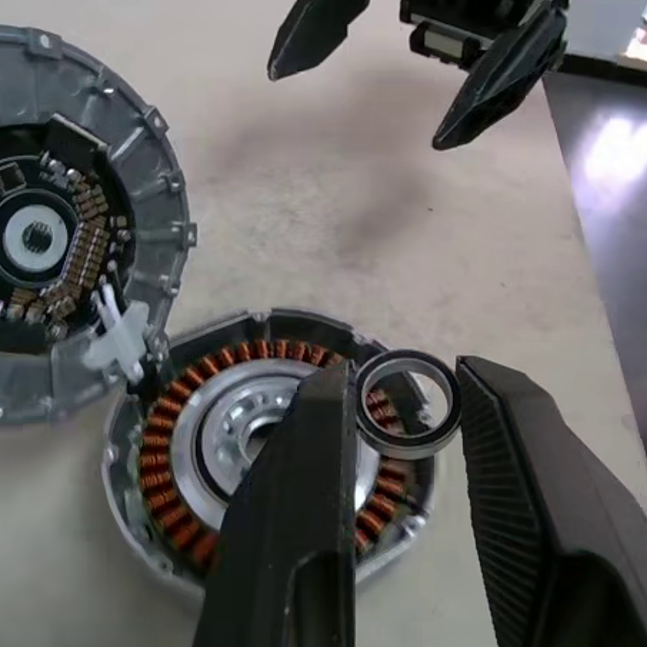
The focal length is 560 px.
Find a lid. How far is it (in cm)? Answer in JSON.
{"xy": [36, 182], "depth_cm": 13.0}
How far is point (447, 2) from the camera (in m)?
0.234
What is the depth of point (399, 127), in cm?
31.4
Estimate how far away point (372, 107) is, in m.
0.323
